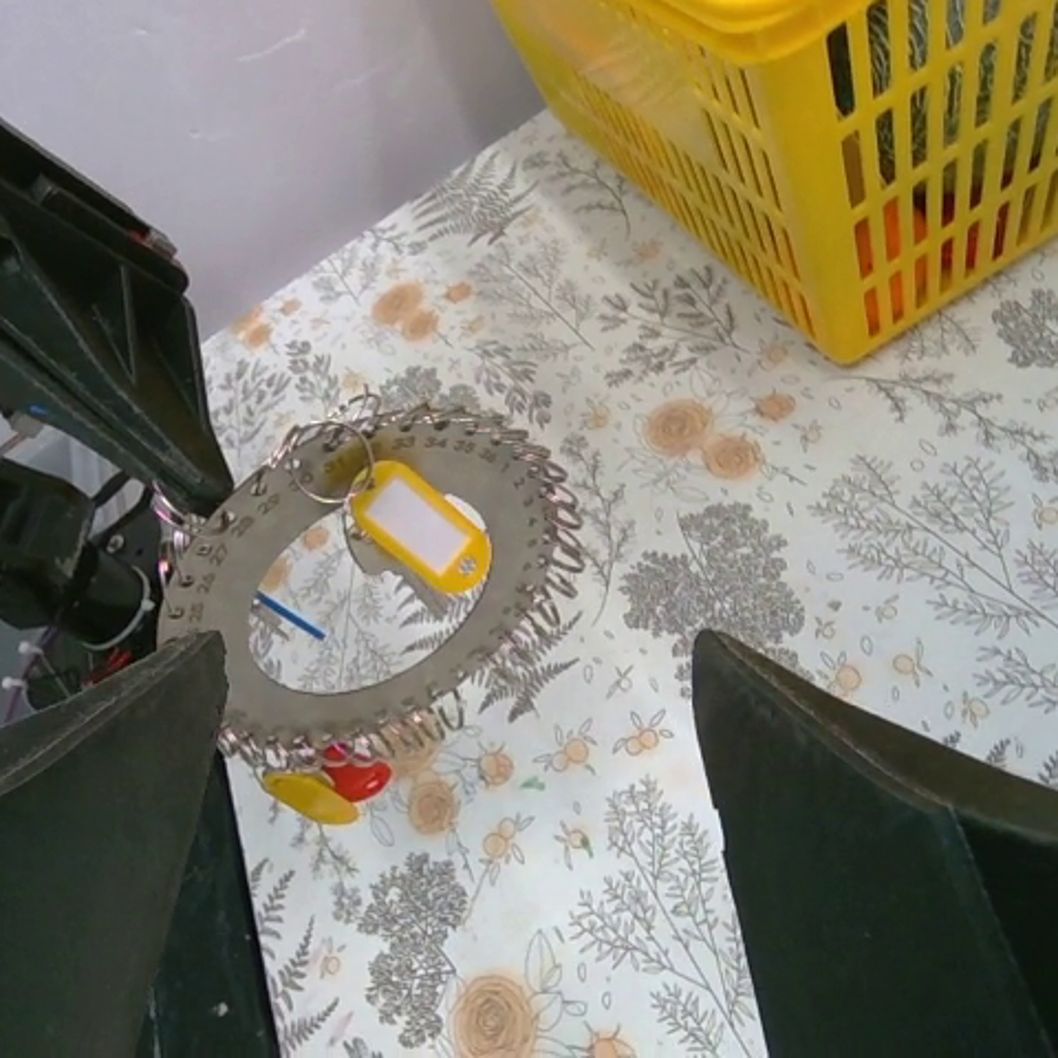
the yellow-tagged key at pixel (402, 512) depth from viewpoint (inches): 9
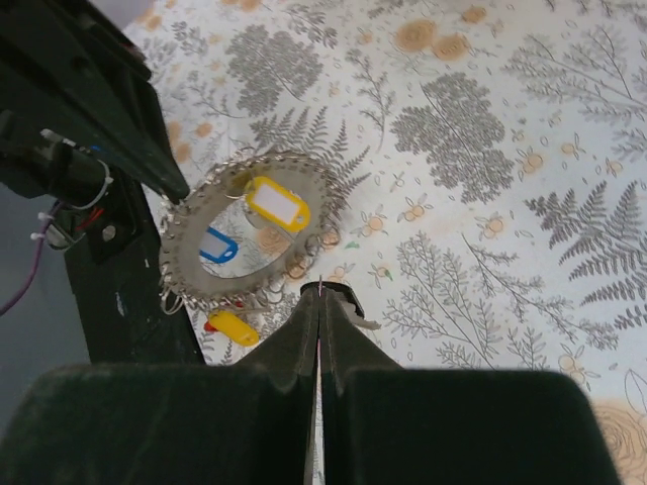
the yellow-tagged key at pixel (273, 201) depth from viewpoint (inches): 10
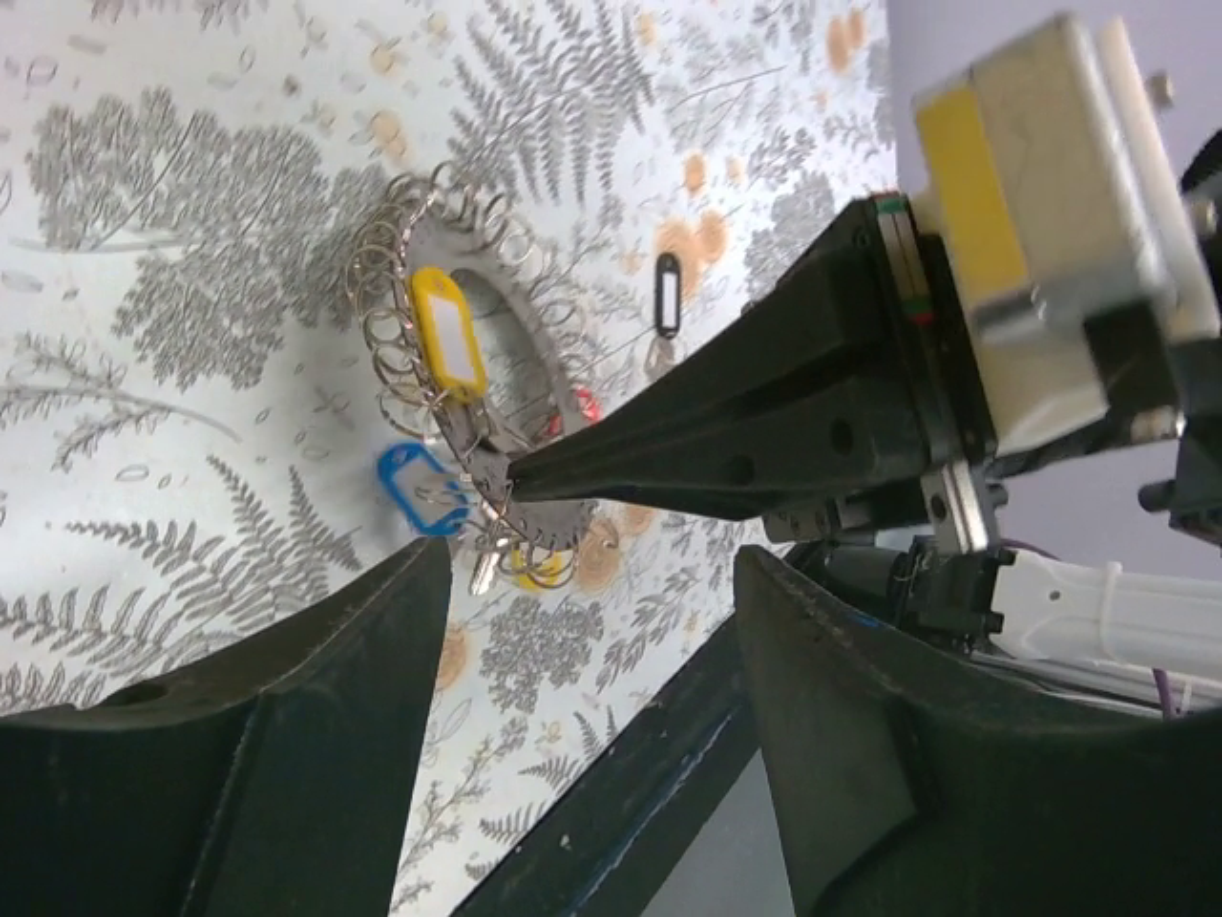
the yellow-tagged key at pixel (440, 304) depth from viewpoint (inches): 9
